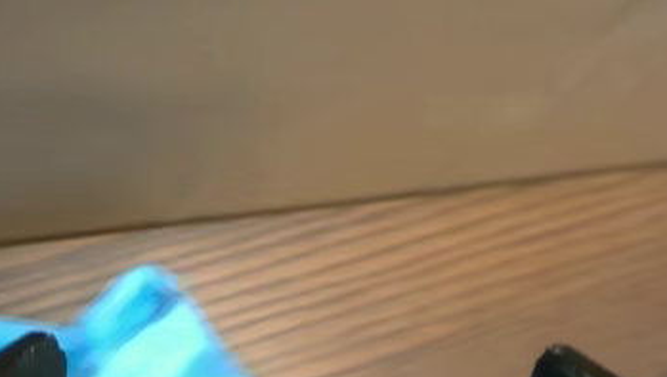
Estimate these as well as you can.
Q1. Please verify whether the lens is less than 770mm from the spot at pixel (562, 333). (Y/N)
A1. Y

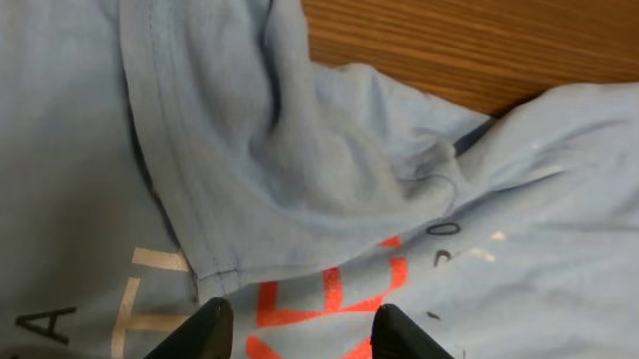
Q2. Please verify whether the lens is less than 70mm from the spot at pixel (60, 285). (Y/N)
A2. N

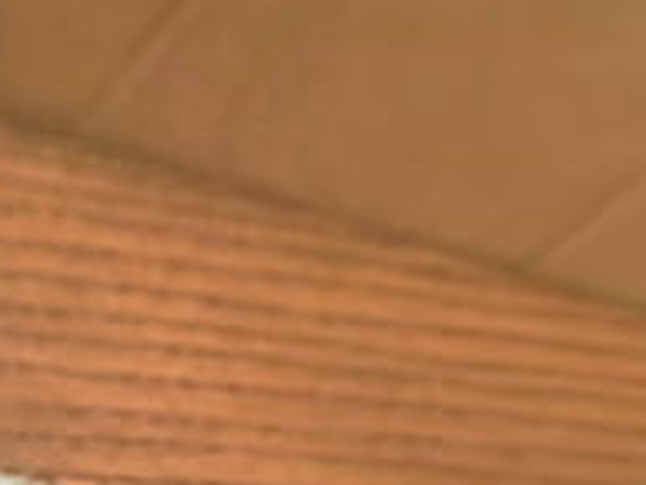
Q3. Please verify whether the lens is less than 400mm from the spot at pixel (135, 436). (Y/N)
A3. Y

